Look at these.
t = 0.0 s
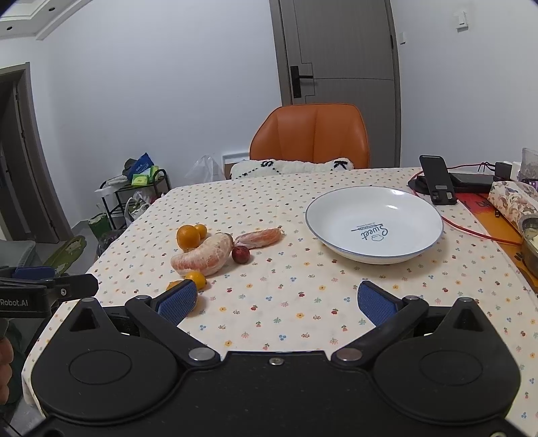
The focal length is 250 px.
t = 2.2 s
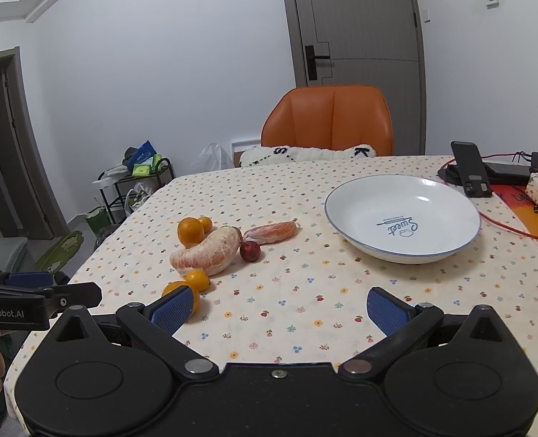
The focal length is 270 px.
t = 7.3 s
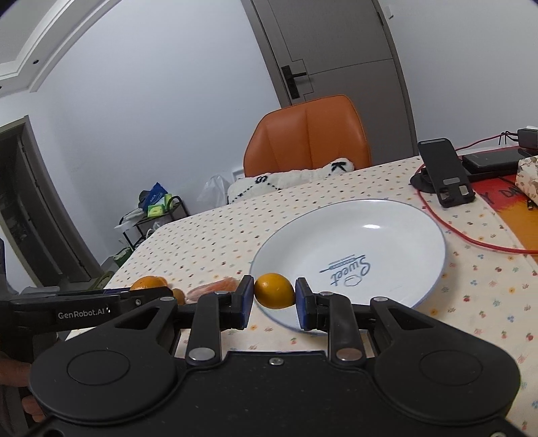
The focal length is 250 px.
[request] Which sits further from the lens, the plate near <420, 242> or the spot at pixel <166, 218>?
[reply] The spot at pixel <166, 218>
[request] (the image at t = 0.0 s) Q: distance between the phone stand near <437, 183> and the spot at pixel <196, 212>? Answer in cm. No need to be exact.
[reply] 51 cm
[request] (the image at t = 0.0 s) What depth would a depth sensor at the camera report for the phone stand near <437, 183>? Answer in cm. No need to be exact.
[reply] 43 cm
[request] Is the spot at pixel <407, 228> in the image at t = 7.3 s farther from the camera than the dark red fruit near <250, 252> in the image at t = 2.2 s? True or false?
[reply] False
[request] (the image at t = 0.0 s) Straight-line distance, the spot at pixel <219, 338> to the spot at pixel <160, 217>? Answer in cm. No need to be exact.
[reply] 36 cm
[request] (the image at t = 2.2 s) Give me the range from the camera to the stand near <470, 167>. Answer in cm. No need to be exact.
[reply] 39 cm
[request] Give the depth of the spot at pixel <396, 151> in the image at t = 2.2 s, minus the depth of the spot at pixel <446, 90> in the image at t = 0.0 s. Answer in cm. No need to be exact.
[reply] 78 cm
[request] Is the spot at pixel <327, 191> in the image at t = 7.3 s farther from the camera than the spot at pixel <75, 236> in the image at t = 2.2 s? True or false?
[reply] False
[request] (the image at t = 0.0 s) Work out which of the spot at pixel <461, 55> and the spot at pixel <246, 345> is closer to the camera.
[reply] The spot at pixel <246, 345>
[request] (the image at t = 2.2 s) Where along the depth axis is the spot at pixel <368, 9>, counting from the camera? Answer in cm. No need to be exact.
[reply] 126 cm
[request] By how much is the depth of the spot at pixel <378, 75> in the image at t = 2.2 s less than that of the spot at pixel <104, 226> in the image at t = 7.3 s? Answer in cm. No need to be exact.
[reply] 75 cm
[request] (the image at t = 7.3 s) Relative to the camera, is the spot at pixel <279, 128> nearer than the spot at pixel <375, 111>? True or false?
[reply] True
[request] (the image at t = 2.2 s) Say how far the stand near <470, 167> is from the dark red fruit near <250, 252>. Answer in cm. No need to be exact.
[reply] 41 cm
